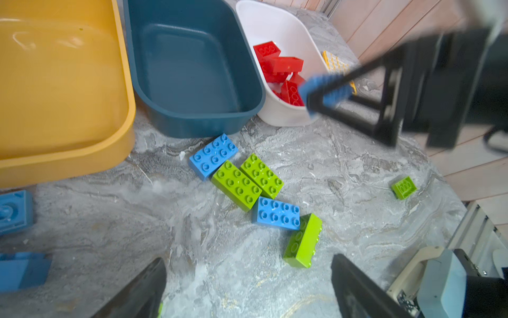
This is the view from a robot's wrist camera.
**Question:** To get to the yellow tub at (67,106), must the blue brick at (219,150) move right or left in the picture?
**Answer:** left

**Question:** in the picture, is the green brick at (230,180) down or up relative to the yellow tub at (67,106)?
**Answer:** down

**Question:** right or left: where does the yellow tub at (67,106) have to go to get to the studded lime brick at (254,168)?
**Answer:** right

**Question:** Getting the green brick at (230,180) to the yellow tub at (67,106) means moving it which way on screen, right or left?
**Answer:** left

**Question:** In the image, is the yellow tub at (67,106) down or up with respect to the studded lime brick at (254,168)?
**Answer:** up

